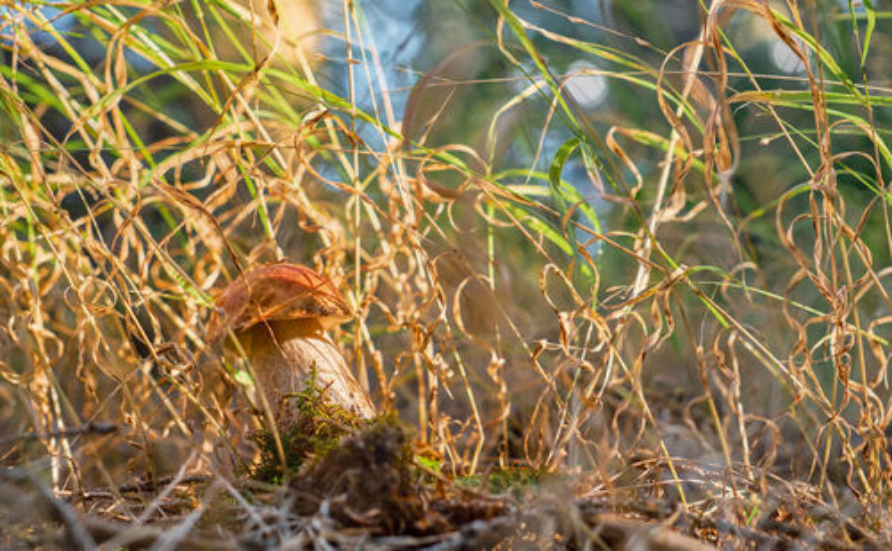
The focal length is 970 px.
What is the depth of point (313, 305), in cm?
53.5
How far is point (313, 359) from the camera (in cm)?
54.5
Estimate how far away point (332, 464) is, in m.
0.377
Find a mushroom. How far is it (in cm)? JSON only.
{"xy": [289, 336], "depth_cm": 55.4}
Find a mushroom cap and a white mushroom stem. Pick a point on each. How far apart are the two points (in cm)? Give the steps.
Mushroom cap: at (277, 300), depth ≈ 52.4 cm
White mushroom stem: at (298, 364), depth ≈ 54.7 cm
Gap across the image ≈ 3.8 cm
Depth gap = 54.7 - 52.4 = 2.3 cm
Straight-line distance = √(gap across the image² + depth gap²) = √(3.8² + 2.3²) = 4.4 cm
